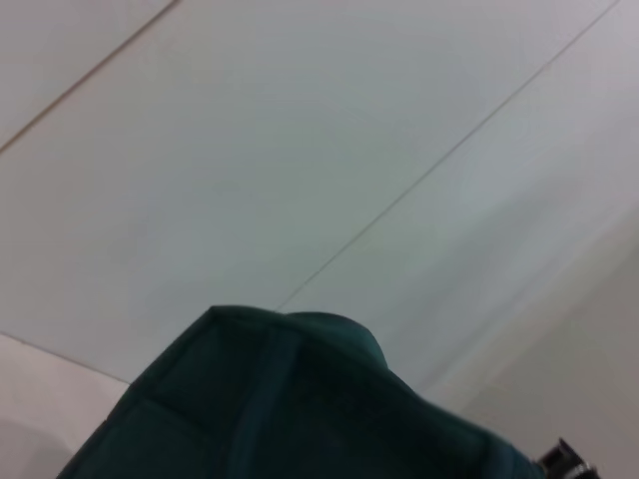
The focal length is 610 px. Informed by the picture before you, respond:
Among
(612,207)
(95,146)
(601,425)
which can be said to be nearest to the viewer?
(95,146)

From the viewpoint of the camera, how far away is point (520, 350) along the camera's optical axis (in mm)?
1546

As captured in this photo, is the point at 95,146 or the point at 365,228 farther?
the point at 365,228

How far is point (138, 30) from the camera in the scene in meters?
0.39

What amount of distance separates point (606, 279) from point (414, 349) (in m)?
0.82

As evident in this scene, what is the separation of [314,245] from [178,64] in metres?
0.29

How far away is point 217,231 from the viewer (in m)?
0.55

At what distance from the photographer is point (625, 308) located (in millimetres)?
1587

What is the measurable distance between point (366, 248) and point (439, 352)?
1.640ft

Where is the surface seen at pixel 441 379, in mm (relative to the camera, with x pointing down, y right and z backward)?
(288, 269, -1275)

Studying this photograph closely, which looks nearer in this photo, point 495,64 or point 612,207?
point 495,64

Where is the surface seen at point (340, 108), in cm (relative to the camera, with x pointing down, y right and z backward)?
(-11.9, 2.5, -54.1)

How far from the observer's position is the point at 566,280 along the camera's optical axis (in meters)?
1.38

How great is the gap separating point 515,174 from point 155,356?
1.772ft

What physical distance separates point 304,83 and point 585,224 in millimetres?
881

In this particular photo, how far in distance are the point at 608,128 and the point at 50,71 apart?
84.6cm

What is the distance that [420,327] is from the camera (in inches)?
39.59

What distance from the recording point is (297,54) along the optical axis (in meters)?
0.47

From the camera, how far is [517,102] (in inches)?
28.47

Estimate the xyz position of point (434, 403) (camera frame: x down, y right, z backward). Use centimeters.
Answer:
(36.0, 27.1, -135.9)

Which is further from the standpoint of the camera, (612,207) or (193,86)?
(612,207)

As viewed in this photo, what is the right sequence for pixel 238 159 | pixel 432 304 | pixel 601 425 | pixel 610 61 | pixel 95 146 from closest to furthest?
pixel 95 146, pixel 238 159, pixel 610 61, pixel 432 304, pixel 601 425

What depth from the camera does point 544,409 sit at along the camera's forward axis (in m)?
1.54
